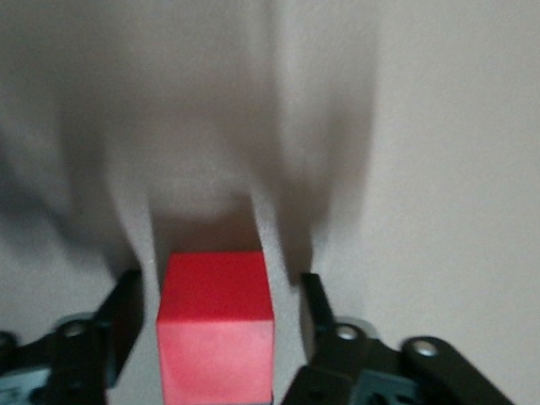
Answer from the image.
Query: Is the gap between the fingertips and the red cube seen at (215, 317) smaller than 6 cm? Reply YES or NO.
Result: YES
